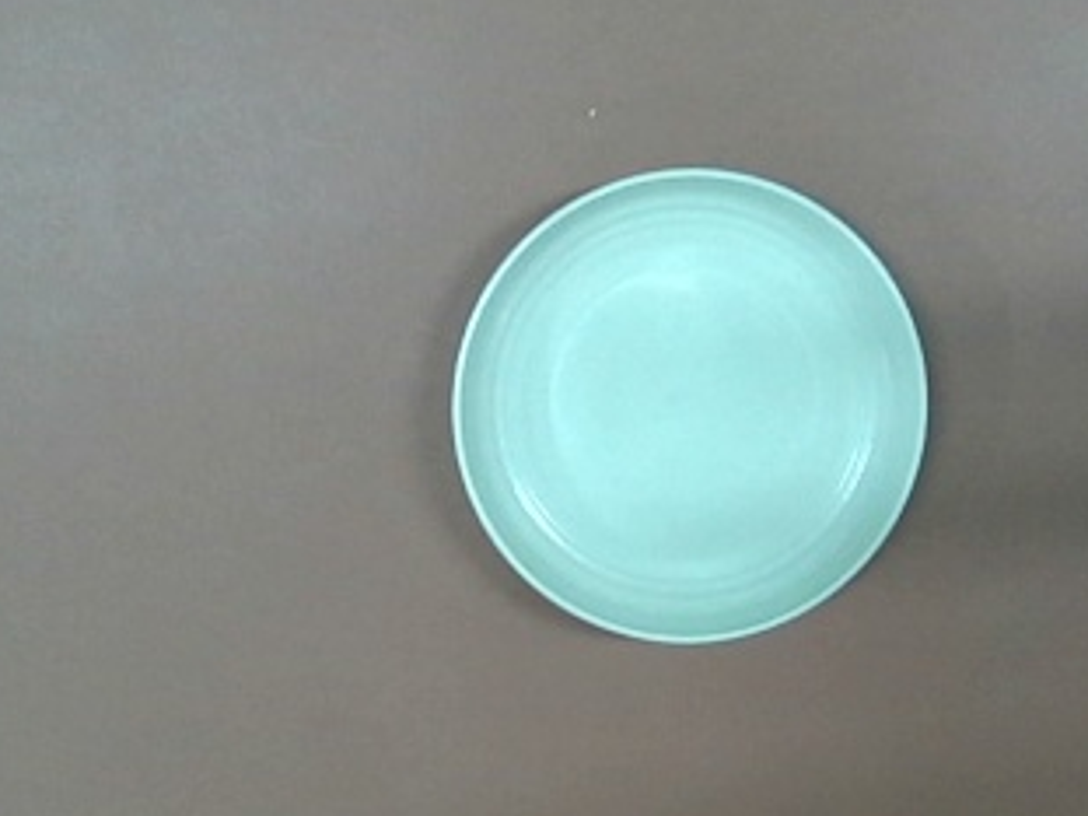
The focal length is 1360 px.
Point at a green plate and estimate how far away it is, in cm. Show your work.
Location: (690, 383)
Edges: (690, 169), (690, 642)
Size in pixels = 642 - 169 = 473 px
True size ~ 18.5 cm
Depth = focal length * true size / size in pixels = 1360 * 18.5 / 473 = 53.2 cm
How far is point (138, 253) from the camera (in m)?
0.529
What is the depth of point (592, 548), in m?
0.546
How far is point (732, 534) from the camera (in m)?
0.546
